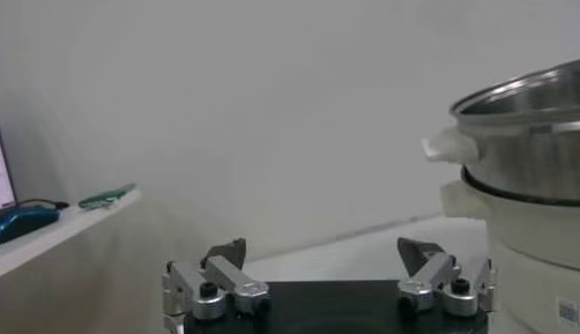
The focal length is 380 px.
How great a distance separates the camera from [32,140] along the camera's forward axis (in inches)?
31.68

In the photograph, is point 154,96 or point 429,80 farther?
point 154,96

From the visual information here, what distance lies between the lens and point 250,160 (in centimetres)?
73.1

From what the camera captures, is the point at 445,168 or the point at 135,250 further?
the point at 135,250

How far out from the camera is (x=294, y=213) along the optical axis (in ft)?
2.423

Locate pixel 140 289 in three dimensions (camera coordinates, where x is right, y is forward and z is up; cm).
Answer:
(-32.3, 83.4, -26.4)

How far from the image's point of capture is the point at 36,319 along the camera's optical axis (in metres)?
0.897

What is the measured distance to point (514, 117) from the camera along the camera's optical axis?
0.280 m

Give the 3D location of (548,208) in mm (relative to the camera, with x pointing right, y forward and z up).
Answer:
(192, 277, -31)

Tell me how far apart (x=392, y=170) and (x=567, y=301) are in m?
0.409

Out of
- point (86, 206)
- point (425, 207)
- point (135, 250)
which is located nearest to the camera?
point (86, 206)

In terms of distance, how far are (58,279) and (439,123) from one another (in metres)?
0.871

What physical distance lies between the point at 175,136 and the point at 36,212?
277mm

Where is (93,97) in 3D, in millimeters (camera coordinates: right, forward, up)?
(-391, 761, 138)

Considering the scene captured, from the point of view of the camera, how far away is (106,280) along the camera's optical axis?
0.844 m

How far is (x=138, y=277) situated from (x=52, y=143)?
333 millimetres

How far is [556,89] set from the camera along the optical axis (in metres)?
0.451

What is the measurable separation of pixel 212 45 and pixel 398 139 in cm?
37.9

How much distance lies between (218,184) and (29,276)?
0.515 meters

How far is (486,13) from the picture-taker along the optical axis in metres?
0.605

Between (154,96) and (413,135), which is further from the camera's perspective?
(154,96)

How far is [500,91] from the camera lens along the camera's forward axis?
452 mm

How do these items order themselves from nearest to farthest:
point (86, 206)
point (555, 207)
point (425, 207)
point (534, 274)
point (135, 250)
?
point (555, 207) → point (534, 274) → point (86, 206) → point (425, 207) → point (135, 250)
